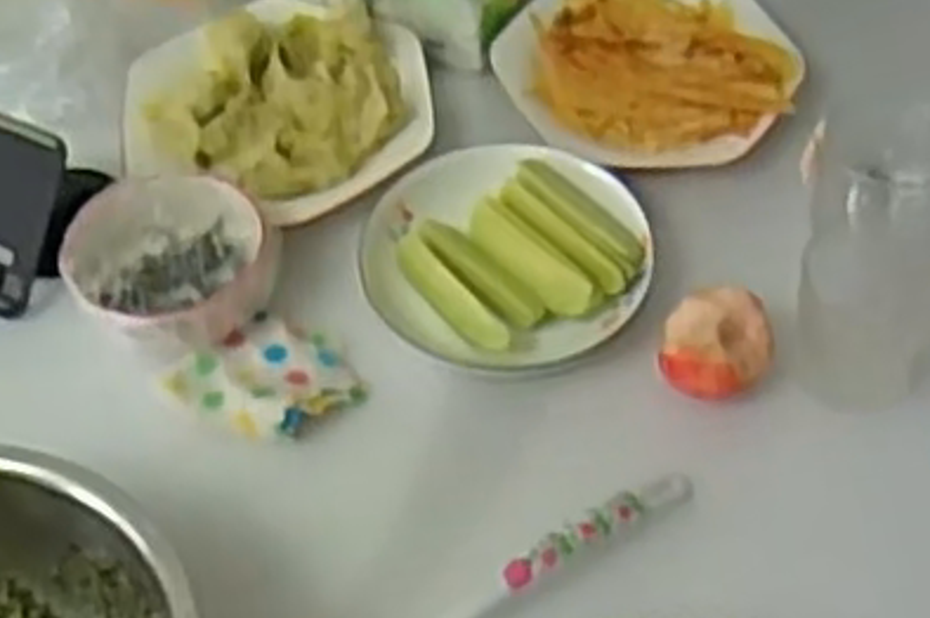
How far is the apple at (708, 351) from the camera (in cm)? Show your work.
Opposite edges: (717, 286), (717, 403)
Actual size: about 6.9 cm
Size in the image = 403 - 286 = 117 px
Focal length: about 1420 px
Distance = focal length * actual size / size in the image = 1420 * 6.9 / 117 = 83.7 cm
